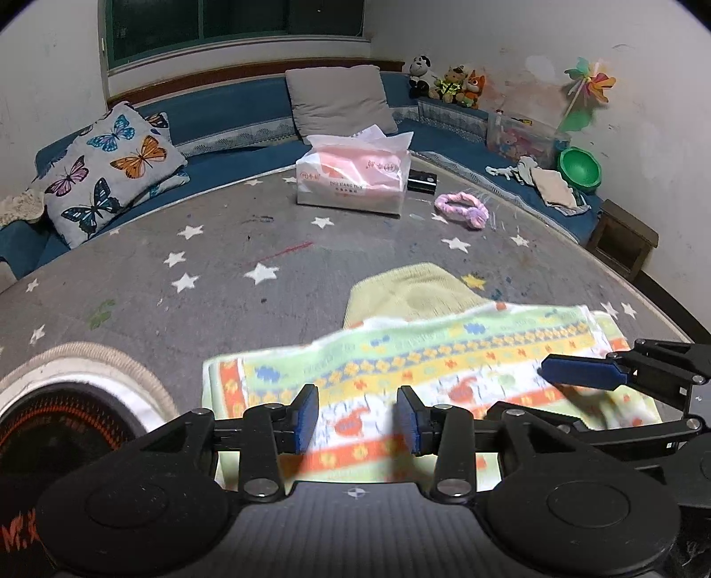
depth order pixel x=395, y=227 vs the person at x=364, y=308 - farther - not in this picture
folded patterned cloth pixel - x=445, y=355
